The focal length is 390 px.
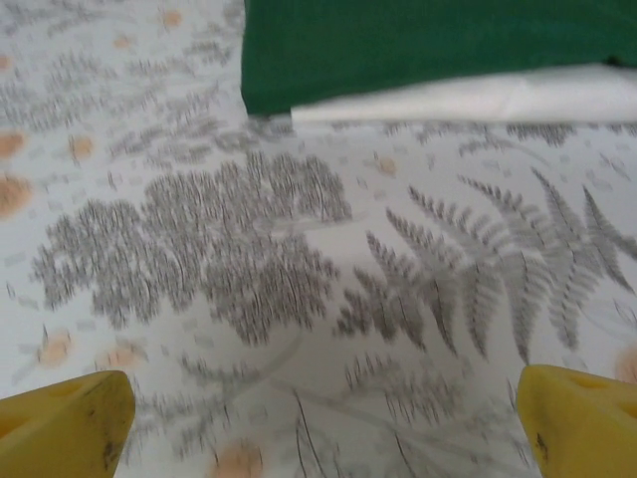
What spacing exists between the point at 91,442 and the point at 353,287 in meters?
0.120

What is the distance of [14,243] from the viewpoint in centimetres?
18.9

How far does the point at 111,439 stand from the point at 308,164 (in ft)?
0.529

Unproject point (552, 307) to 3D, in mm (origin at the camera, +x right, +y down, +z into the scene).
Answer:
(105, 31, 175)

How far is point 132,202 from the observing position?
0.663ft

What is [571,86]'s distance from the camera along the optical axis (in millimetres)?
213

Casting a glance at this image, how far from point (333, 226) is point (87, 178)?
137 mm

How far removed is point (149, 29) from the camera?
11.01 inches

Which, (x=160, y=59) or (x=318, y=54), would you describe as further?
(x=160, y=59)

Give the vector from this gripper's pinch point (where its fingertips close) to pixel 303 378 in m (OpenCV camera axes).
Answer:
(-0.009, 0.022, 0.065)

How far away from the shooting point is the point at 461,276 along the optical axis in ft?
0.600

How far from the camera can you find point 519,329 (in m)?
0.170

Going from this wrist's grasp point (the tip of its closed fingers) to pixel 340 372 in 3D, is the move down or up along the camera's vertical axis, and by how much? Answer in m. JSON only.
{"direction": "down", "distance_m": 0.020}

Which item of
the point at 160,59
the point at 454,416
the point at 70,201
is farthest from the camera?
the point at 160,59

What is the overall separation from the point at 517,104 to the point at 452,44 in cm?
5.2

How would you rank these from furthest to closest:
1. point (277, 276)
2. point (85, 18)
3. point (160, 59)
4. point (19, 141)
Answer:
point (85, 18)
point (160, 59)
point (19, 141)
point (277, 276)

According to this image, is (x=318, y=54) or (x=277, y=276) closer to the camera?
(x=277, y=276)

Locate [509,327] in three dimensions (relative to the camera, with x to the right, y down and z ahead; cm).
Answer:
(8.3, 3.9, 17.1)

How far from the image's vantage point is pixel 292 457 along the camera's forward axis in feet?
0.473

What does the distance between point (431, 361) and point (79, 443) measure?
129mm

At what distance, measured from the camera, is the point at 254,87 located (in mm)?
205

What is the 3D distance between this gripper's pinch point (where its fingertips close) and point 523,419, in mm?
49

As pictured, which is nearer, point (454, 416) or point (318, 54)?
point (454, 416)

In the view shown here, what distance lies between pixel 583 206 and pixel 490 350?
0.100 m

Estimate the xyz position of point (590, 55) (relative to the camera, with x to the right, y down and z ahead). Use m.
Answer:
(0.143, -0.097, 0.203)

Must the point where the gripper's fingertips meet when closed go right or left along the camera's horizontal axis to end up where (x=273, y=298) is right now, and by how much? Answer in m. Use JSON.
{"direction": "left", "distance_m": 0.023}

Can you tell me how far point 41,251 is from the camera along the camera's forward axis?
18.7 centimetres
